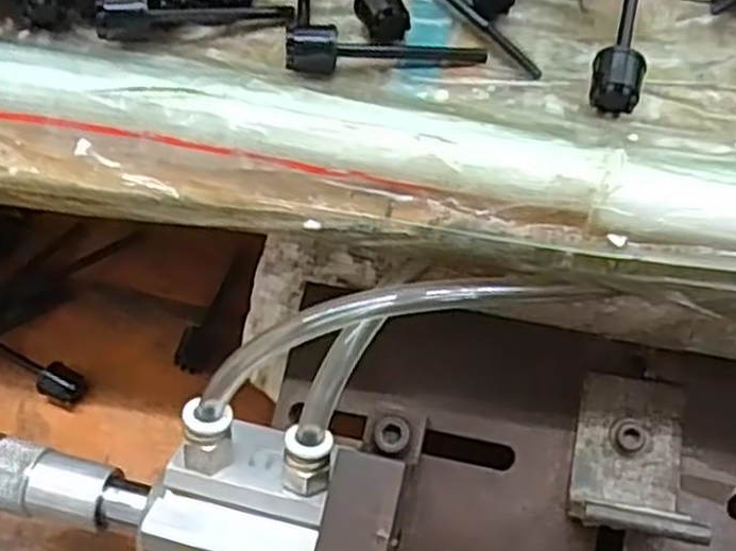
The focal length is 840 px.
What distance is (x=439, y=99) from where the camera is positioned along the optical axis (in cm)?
25.9

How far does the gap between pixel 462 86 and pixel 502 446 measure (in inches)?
5.00

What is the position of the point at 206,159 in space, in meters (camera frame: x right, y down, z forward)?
(-0.047, -0.034, 0.244)

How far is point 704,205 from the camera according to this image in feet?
0.72

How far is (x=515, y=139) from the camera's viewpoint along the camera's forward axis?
230 millimetres

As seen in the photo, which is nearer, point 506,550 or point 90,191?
point 90,191

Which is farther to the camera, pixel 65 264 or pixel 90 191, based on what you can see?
pixel 65 264

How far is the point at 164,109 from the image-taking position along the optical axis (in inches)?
9.71

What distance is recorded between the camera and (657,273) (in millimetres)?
228

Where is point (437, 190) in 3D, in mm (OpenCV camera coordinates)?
(19, -24, 233)

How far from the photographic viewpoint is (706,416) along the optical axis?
0.29 meters

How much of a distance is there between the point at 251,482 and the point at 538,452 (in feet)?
0.35

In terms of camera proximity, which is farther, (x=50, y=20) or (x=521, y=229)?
(x=50, y=20)

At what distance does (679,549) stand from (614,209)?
130 millimetres

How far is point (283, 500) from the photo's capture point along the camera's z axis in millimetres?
246

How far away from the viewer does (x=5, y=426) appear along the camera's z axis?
1.189ft

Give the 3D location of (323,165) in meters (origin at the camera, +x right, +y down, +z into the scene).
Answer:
(-0.013, -0.032, 0.239)

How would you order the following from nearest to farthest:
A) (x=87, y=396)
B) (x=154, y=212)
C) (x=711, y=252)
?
(x=711, y=252)
(x=154, y=212)
(x=87, y=396)

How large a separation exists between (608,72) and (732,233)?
6.0 cm

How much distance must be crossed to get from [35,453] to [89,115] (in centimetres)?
11.4

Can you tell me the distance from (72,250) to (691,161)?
11.36 inches

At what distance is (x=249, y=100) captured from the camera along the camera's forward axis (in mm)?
243

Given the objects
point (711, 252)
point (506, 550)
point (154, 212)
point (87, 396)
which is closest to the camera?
point (711, 252)
